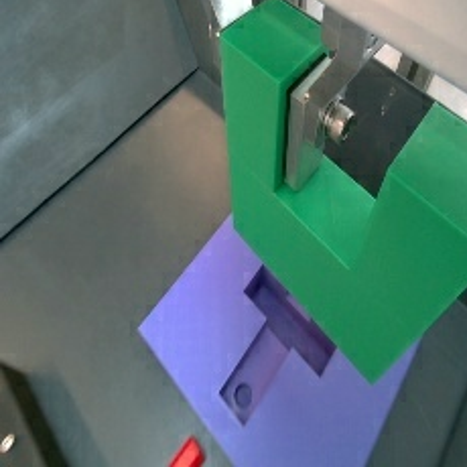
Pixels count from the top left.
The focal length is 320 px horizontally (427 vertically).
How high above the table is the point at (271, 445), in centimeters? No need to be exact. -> Its height is 5 centimeters.
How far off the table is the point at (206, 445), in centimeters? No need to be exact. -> Its height is 0 centimeters.
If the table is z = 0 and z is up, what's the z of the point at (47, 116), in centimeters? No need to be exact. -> It's 5 centimeters up.
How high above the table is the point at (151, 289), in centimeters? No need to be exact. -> Its height is 0 centimeters.
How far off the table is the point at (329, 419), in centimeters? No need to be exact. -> Its height is 5 centimeters.
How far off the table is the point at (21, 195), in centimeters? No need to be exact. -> It's 2 centimeters up.
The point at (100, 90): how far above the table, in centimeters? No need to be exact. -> Its height is 4 centimeters.
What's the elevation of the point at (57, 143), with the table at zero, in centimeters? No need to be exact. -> Its height is 3 centimeters.
